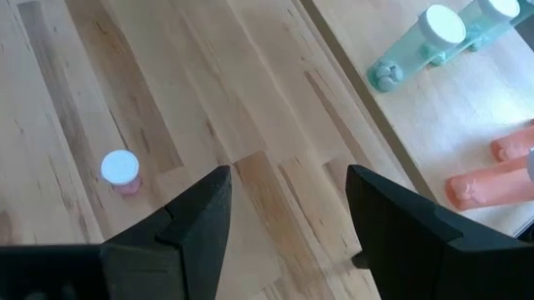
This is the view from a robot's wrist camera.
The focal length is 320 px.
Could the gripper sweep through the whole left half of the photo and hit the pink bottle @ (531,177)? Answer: No.
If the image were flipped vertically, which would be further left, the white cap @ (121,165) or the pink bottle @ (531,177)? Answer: The white cap.
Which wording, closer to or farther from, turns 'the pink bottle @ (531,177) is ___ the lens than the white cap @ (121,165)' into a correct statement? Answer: Closer to.
